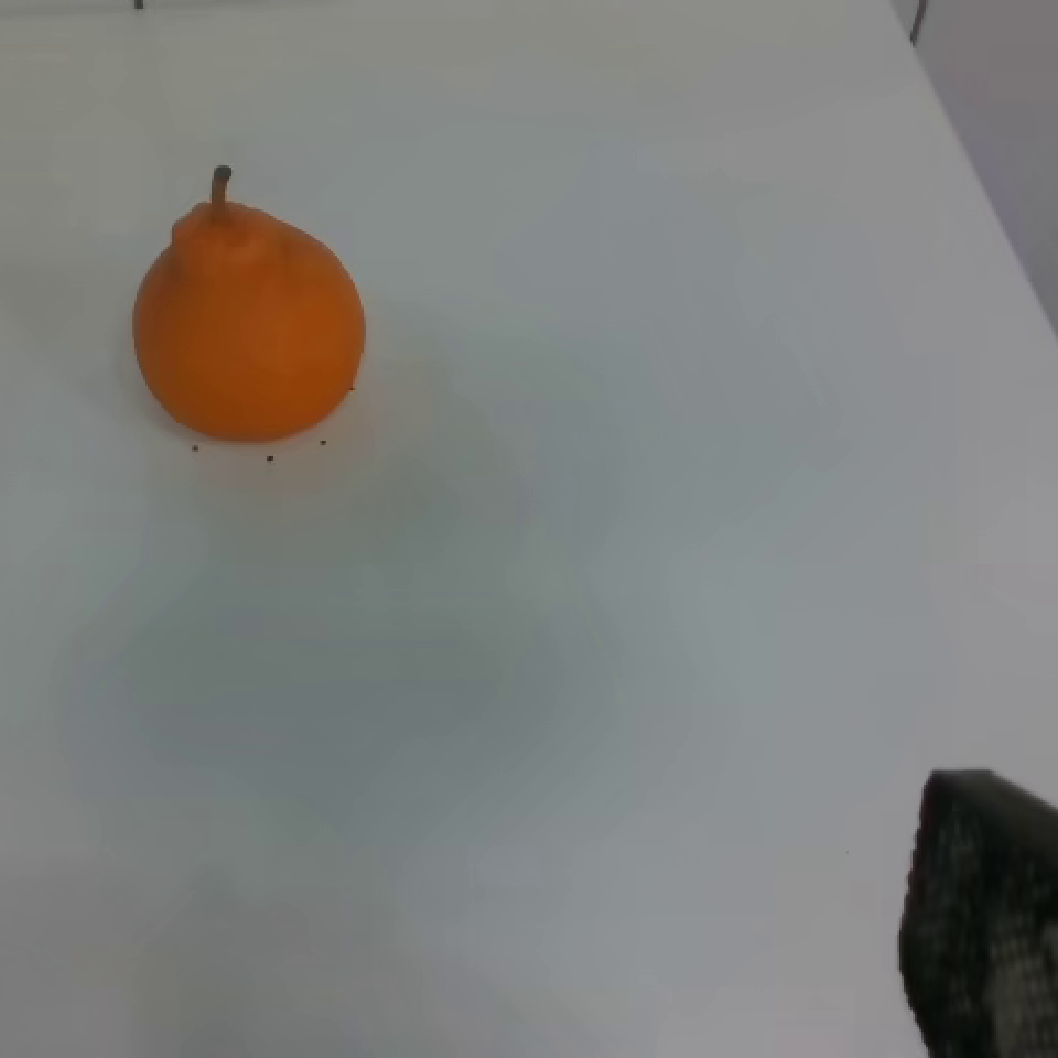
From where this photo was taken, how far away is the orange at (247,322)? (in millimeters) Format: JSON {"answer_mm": 465}
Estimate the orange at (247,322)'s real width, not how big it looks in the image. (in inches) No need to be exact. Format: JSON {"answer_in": 3}
